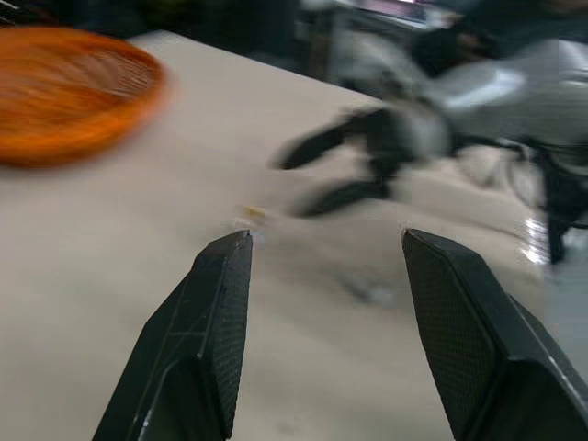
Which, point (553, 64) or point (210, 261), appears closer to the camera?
point (210, 261)

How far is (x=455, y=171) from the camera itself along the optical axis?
52.2 cm

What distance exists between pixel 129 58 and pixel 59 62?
0.092 metres

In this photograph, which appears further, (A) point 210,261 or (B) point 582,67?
(B) point 582,67

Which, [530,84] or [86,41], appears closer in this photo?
[530,84]

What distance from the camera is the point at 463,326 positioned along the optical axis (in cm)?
6.6

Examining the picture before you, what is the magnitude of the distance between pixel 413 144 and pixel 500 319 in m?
0.242

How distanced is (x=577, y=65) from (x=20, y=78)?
610 mm

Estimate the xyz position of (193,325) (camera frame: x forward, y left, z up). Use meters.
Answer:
(0.062, 0.017, -0.018)

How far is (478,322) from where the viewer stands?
0.062 meters

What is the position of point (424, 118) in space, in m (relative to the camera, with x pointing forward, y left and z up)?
(0.283, -0.104, 0.081)

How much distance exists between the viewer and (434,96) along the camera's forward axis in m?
0.285

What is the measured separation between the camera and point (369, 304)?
323 millimetres

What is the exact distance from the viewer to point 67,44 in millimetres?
498

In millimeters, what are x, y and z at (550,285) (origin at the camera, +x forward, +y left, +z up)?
(381, -276, -69)

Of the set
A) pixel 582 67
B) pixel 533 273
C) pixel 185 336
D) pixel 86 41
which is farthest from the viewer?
pixel 86 41

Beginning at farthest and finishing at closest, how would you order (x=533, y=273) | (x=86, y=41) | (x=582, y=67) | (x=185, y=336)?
(x=86, y=41)
(x=533, y=273)
(x=582, y=67)
(x=185, y=336)

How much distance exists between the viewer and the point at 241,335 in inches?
3.05

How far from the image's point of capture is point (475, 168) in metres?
0.534

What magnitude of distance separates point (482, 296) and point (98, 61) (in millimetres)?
610

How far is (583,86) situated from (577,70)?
0.015 m

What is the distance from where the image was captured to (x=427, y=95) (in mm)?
287

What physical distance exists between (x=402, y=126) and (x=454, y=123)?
0.043 m
